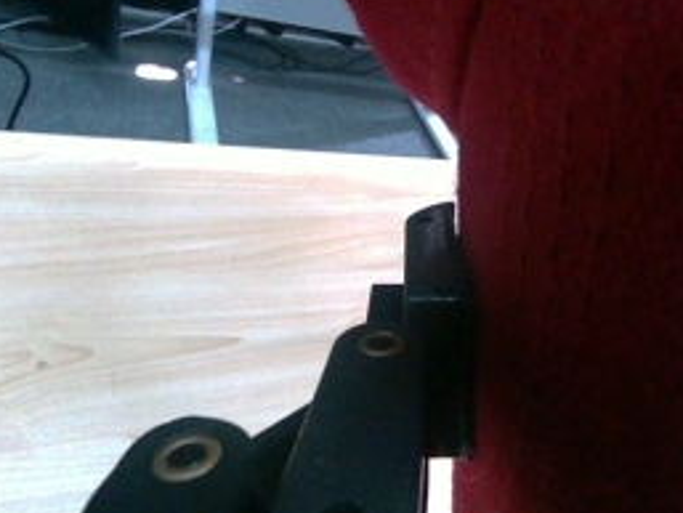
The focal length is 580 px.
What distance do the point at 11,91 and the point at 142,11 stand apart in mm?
554

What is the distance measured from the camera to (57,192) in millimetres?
387

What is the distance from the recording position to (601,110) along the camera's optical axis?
0.168 feet

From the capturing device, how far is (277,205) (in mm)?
429

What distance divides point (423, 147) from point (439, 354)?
1.655m

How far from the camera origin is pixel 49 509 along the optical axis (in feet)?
0.819

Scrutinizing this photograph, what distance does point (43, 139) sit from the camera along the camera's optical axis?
0.424 metres

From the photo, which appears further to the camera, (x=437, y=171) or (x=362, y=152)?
(x=362, y=152)

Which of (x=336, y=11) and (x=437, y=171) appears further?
(x=336, y=11)

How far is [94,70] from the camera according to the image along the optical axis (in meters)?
1.609

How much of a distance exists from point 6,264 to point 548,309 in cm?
34.0

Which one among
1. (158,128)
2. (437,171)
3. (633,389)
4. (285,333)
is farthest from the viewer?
(158,128)

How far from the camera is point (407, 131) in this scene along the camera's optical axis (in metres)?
1.744

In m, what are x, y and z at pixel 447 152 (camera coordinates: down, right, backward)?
(-0.310, 0.320, -1.689)

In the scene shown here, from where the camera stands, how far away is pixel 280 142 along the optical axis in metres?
1.532

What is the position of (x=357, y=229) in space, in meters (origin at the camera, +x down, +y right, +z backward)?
(-0.020, 0.013, -0.430)

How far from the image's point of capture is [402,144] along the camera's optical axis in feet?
5.517

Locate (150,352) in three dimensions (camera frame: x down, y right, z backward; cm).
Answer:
(4.9, -9.6, -31.4)

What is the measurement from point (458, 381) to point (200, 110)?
60.53 inches

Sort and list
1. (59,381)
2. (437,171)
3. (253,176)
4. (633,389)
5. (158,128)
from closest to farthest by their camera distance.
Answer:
(633,389) < (59,381) < (253,176) < (437,171) < (158,128)

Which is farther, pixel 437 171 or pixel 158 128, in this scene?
pixel 158 128

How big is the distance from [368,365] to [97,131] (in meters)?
1.488

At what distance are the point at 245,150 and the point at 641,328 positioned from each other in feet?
1.456
